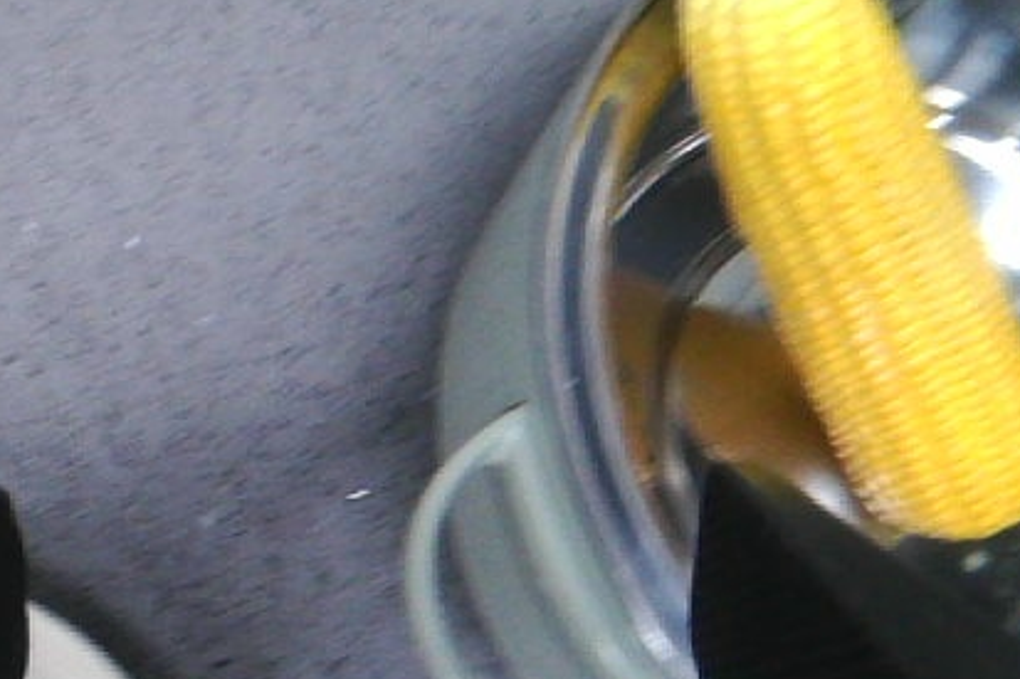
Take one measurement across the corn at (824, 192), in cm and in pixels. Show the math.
True span ≈ 5.0 cm
Opposite edges: (741, 229), (938, 143)
Apparent span = √((938 - 741)² + (229 - 143)²) = 215 px
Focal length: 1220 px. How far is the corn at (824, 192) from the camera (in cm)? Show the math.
Depth = focal length · true span / apparent span = 1220 · 5.0 / 215 = 28.4 cm
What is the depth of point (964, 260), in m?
0.281
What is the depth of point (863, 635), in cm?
8.8
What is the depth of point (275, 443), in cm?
38.0
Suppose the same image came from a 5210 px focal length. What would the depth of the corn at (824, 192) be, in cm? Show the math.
Depth = focal length · true span / apparent span = 5210 · 5.0 / 215 = 121.2 cm
